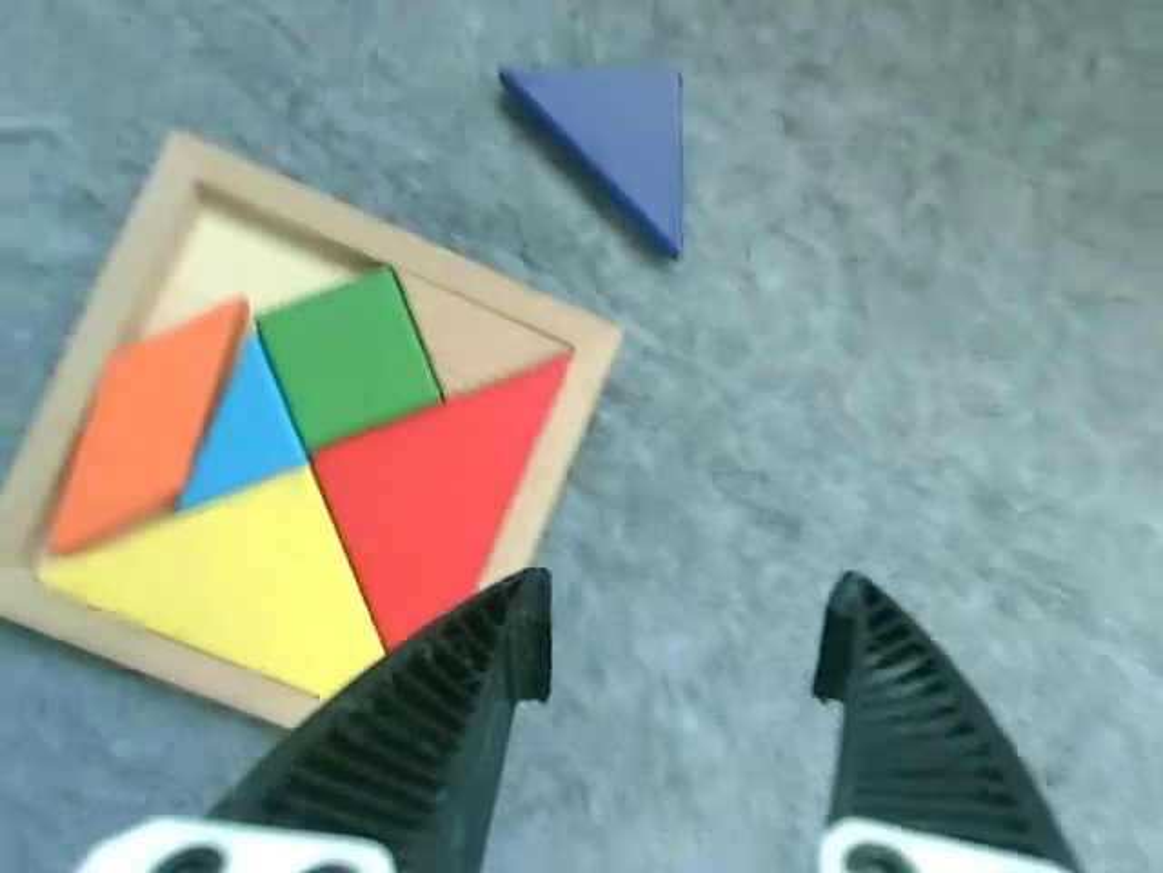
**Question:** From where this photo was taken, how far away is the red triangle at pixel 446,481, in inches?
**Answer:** 8 in

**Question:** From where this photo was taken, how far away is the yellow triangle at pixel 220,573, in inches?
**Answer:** 8 in

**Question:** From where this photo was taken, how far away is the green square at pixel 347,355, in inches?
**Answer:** 8 in

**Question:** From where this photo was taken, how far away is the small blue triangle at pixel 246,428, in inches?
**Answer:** 8 in

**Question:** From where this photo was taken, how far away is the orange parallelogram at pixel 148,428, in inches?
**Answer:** 8 in

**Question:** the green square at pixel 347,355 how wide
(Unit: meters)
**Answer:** 0.03 m

